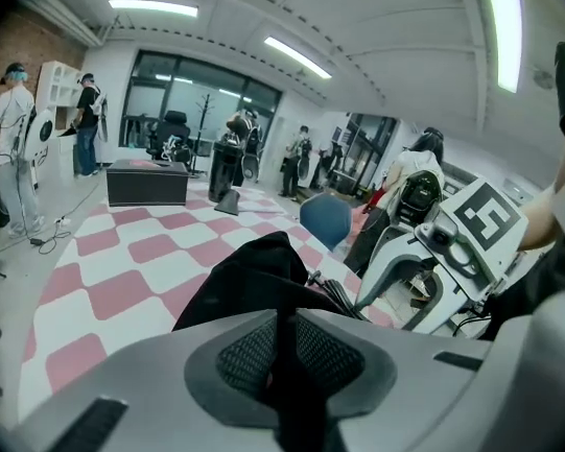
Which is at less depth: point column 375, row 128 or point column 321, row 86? Point column 321, row 86
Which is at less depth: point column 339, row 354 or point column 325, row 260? Point column 339, row 354
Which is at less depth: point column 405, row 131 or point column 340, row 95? Point column 340, row 95
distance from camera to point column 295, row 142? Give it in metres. 3.66 m
